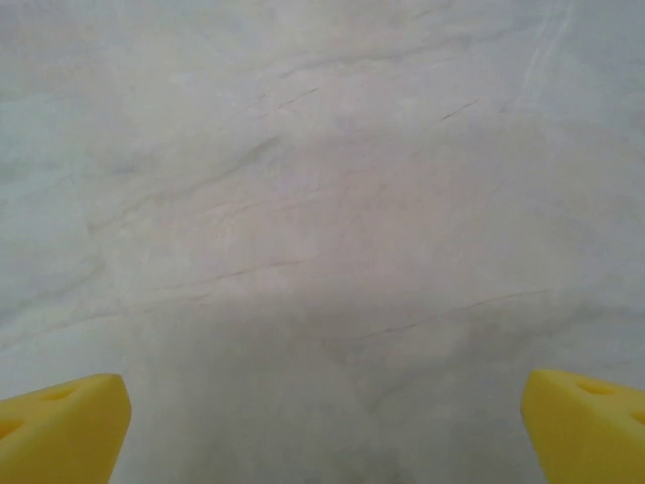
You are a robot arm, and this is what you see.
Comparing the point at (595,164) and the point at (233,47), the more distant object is the point at (233,47).
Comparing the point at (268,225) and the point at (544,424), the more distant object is the point at (268,225).
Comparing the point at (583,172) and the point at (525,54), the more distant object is the point at (525,54).
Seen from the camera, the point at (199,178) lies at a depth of 184 mm.
